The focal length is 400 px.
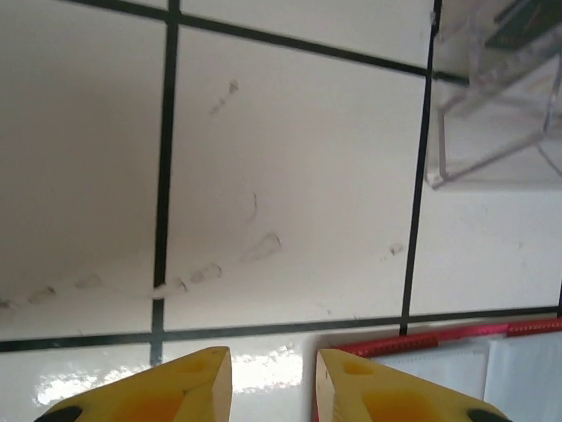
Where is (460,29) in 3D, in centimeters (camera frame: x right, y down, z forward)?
(6.7, -6.8, 15.2)

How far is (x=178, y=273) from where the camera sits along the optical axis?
0.418 feet

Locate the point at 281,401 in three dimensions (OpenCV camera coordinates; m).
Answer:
(0.000, 0.071, 0.146)

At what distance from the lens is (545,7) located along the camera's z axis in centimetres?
13.1

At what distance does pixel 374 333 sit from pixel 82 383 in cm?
10.7

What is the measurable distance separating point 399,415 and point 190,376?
0.127ft

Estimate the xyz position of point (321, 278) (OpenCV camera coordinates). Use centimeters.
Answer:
(1.5, 2.5, 14.8)

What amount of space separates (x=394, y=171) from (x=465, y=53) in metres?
0.058

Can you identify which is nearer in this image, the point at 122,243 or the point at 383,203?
the point at 122,243

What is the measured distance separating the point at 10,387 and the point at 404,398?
11.1 cm

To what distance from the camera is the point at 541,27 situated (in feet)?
0.445

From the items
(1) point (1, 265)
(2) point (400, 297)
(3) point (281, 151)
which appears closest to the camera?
(1) point (1, 265)

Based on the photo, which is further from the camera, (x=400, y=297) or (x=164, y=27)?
(x=400, y=297)

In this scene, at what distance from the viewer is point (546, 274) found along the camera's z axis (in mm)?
198

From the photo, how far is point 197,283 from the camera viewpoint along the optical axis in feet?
0.427

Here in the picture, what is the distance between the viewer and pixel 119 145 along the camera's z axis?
0.385ft

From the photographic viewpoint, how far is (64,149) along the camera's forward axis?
0.112m

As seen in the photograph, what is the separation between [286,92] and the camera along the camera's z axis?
137 mm

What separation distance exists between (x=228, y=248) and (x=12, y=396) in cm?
7.7

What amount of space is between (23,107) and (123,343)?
0.075m

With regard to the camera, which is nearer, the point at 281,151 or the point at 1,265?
the point at 1,265

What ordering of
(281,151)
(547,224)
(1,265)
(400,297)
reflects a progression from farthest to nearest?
1. (547,224)
2. (400,297)
3. (281,151)
4. (1,265)

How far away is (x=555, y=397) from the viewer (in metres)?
0.197
